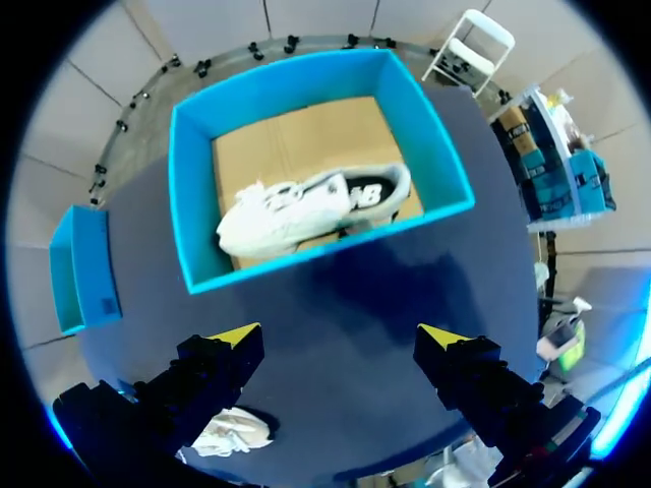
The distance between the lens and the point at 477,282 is 375 millimeters.
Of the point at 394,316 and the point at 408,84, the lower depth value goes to the point at 408,84.
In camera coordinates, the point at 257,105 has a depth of 301 millimeters.
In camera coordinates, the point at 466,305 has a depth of 372 millimeters.
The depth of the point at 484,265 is 378 millimeters.
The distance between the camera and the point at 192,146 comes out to 264 millimeters.
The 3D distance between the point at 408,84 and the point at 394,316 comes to 392 millimeters.
